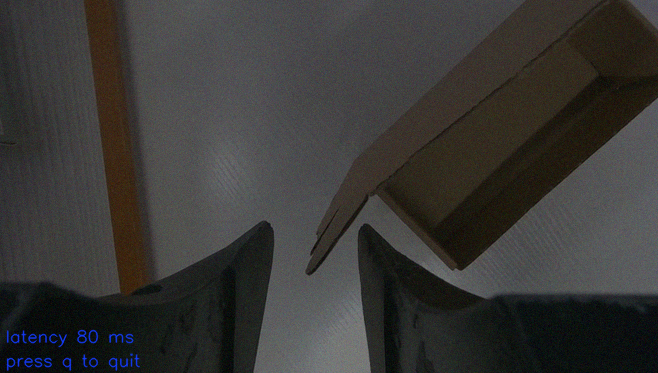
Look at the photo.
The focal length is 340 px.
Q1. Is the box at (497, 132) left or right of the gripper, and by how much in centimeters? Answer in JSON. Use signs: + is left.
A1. {"left_cm": -13}

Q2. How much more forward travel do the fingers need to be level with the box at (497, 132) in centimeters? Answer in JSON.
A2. {"value_cm": 11}

